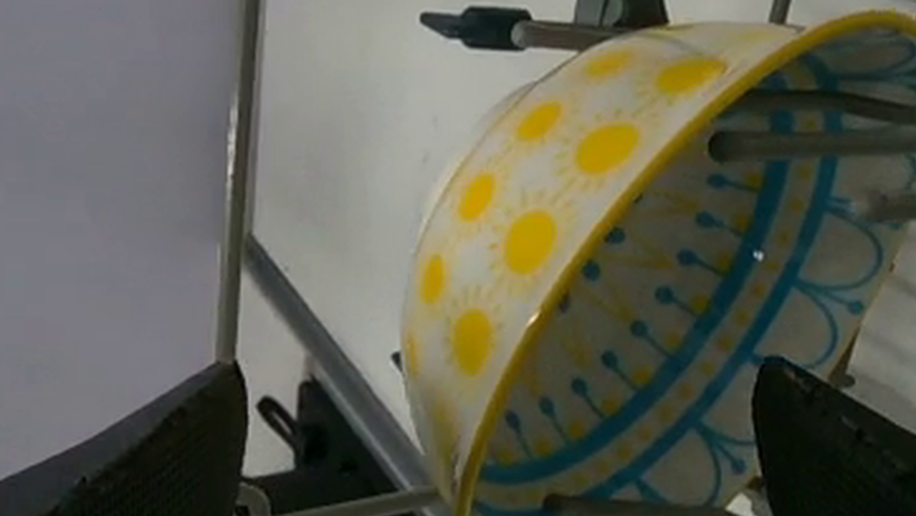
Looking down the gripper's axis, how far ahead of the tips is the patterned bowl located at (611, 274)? 0.048 m
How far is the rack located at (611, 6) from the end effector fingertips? 0.098 m
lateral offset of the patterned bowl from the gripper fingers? 0.022 m to the right
